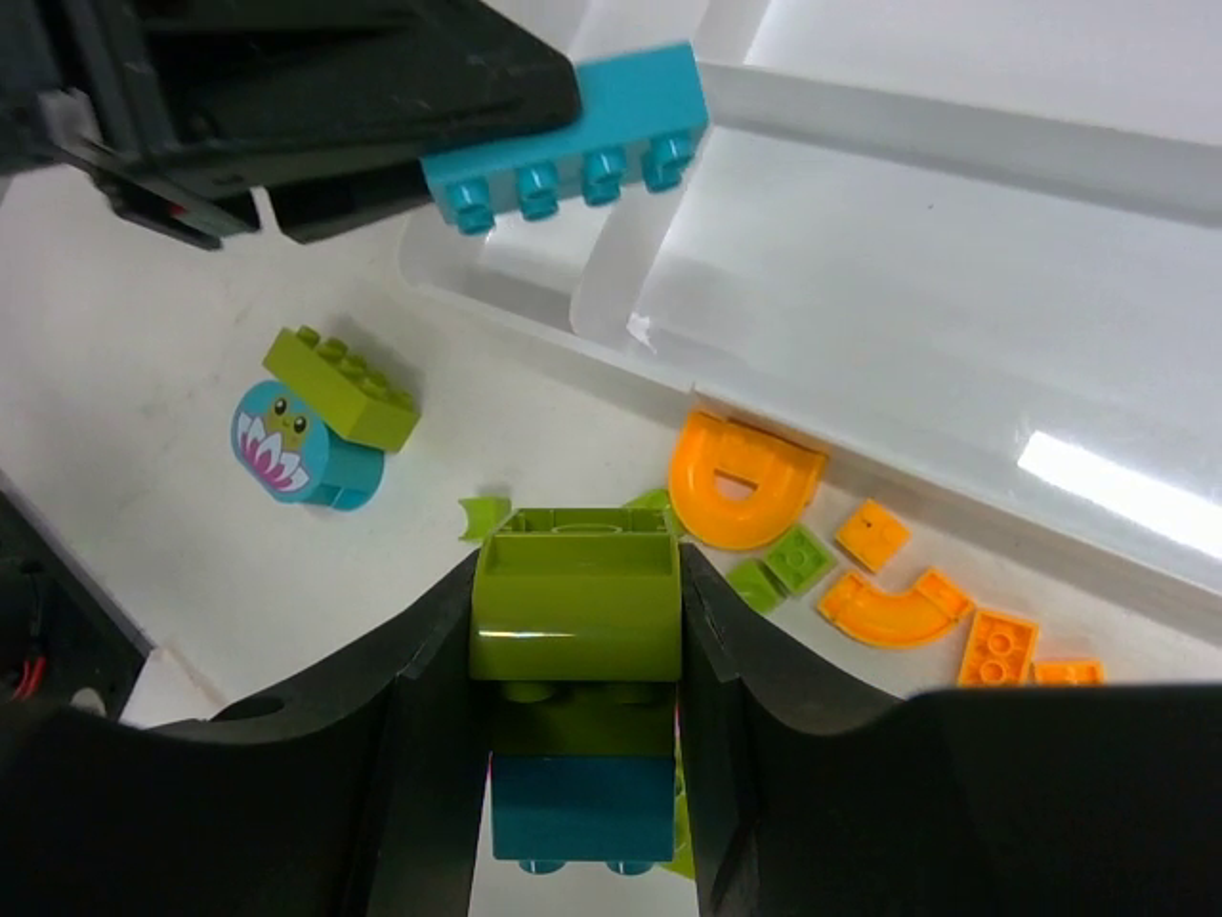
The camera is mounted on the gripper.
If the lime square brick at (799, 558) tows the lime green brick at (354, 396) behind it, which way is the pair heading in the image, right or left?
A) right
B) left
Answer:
A)
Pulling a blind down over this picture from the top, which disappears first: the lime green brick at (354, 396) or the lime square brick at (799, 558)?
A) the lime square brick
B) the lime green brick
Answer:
B)
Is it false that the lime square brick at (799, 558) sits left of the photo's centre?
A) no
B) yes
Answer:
B)
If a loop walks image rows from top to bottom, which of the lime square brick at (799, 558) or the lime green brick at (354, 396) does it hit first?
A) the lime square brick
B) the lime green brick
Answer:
B)
